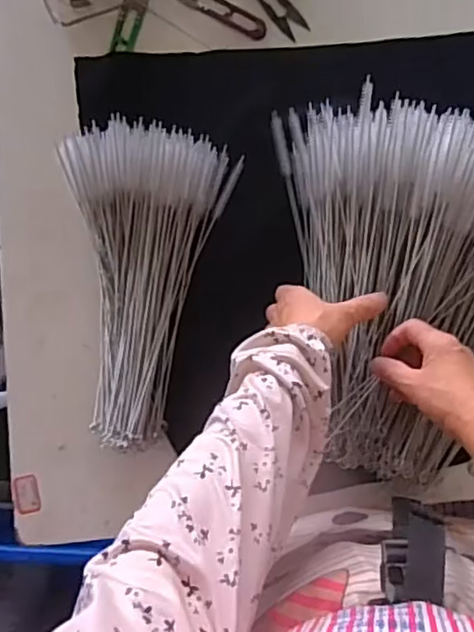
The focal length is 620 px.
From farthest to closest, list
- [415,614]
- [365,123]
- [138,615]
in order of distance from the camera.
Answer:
[365,123] → [415,614] → [138,615]

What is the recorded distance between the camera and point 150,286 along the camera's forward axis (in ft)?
2.049

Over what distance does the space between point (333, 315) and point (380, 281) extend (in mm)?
87

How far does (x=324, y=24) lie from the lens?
667mm

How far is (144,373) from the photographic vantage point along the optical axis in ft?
2.027

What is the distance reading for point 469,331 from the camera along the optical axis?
1.906 feet

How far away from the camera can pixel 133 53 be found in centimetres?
67.7

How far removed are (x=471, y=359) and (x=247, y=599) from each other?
27.0cm

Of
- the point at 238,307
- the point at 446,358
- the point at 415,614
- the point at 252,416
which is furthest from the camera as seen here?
the point at 238,307

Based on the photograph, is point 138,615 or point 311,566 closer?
point 138,615

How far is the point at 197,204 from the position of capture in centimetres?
62.9

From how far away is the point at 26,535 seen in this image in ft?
2.109

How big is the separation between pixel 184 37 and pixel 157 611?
1.887 ft

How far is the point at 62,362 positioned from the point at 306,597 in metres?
0.357

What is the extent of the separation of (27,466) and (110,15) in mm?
484

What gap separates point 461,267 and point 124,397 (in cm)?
34.7

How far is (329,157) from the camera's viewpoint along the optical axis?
58.6 centimetres

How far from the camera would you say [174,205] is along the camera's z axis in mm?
625

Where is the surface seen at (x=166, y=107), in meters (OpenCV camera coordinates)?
(-0.077, -0.228, 0.682)

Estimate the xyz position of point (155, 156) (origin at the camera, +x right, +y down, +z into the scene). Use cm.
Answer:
(-8.0, -15.8, 61.7)

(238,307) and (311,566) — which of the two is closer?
(311,566)

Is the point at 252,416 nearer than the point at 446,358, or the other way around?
the point at 252,416

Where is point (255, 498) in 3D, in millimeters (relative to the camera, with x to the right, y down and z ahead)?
(12, 113, 387)
